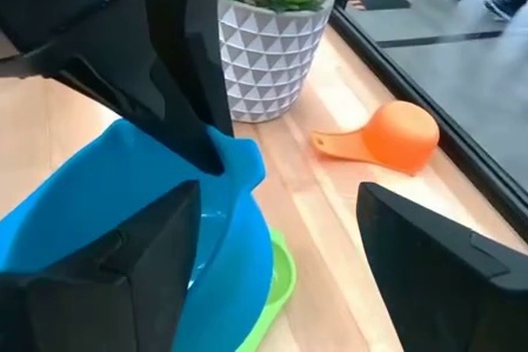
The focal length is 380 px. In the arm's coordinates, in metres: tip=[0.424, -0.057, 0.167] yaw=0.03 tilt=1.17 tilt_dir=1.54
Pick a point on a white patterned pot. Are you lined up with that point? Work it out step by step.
White patterned pot: at (268, 39)
Going straight down, the gripper lands at: (269, 241)
Error right in the image ~ 0.018 m
Error up in the image ~ 0.219 m
Image right, in the arm's axes = (cos(yaw), sin(yaw)) = (cos(0.03), sin(0.03)) = (1.000, 0.030)
Image up, in the arm's axes = (-sin(yaw), cos(yaw)) = (-0.030, 1.000)
Move = error right * image right + error up * image up = 0.018 * (1.000, 0.030) + 0.219 * (-0.030, 1.000) = (0.011, 0.220) m
Goal = tip + move = (0.424, -0.057) + (0.011, 0.220) = (0.435, 0.163) m
Length of the move = sqrt(0.011**2 + 0.220**2) = 0.220 m
Lined up (within 0.02 m)? 0.220 >= 0.02, so no
